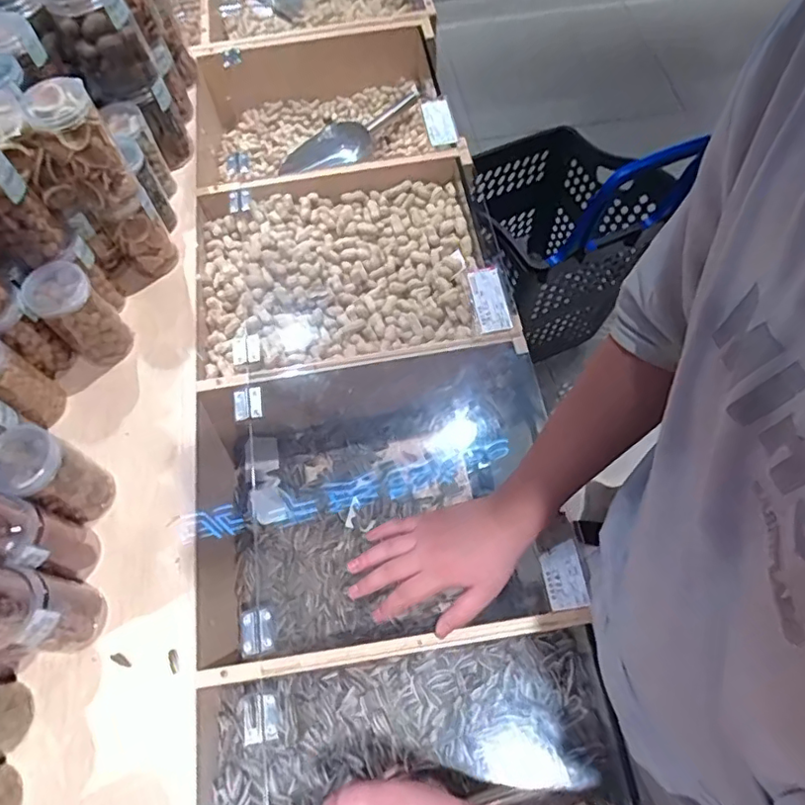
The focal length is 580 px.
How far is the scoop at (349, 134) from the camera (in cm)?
104.6
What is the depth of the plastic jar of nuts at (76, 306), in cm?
68.7
